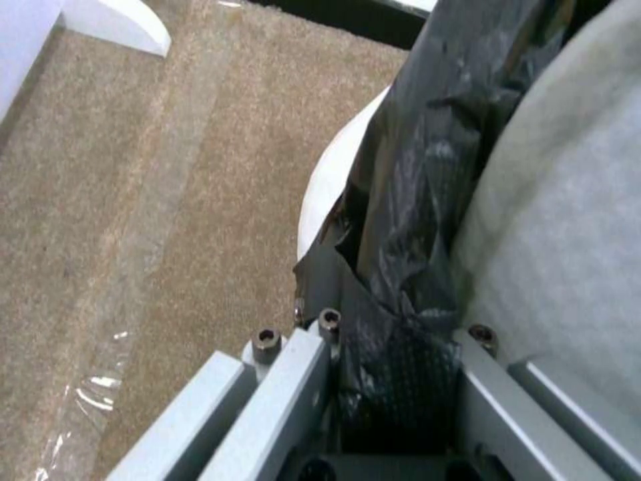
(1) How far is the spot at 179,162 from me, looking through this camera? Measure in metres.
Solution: Looks like 0.400 metres.
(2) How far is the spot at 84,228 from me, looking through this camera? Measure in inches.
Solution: The camera is 14.3 inches from the spot at 84,228.
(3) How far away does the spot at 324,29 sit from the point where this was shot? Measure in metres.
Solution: I'd say 0.482 metres.
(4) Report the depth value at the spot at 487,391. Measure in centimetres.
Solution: About 7.6 centimetres from the camera.
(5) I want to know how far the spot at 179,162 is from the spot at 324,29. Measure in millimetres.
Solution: 255 millimetres
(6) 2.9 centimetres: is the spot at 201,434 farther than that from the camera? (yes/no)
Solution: yes
